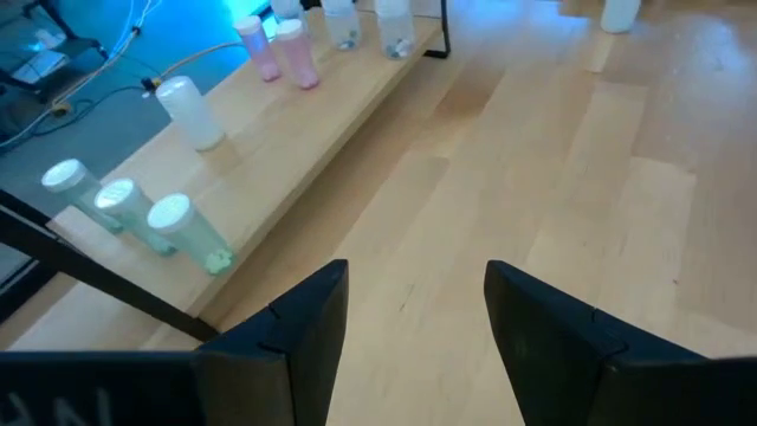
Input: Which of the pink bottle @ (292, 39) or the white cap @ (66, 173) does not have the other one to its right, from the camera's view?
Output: the pink bottle
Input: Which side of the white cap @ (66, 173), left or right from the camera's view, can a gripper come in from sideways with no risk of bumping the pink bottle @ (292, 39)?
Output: left
